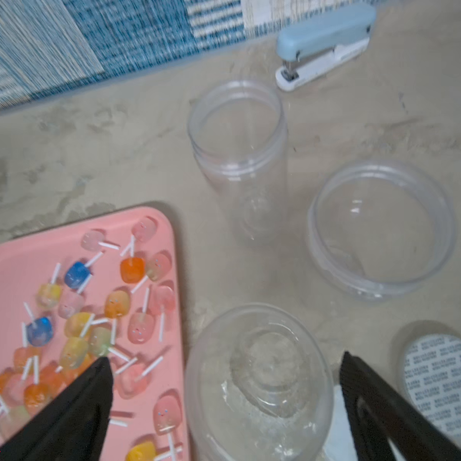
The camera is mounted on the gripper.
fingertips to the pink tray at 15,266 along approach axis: 0.166 m
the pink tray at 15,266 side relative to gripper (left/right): left
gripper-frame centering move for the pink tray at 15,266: left: 0.230 m, down: 0.070 m
